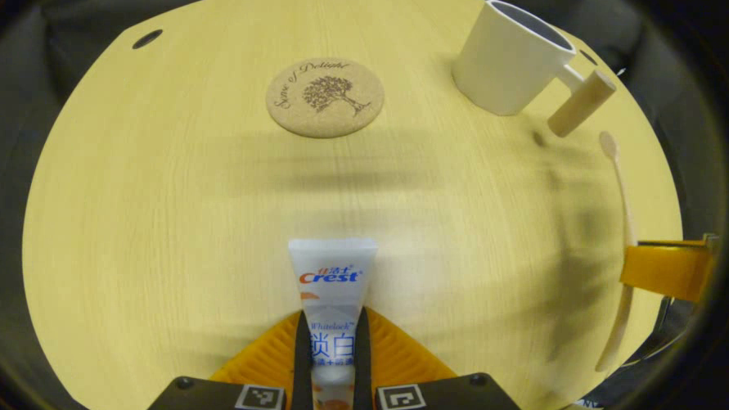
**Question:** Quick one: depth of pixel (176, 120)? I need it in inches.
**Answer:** 6.8 in

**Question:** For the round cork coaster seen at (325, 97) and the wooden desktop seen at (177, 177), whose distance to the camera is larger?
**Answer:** the round cork coaster

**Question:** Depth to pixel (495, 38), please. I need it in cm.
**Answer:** 14.1 cm

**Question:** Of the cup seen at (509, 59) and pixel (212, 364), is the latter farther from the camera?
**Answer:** no

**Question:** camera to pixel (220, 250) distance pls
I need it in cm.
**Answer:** 14.8 cm

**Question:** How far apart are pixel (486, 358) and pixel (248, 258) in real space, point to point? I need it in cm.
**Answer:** 18.7 cm

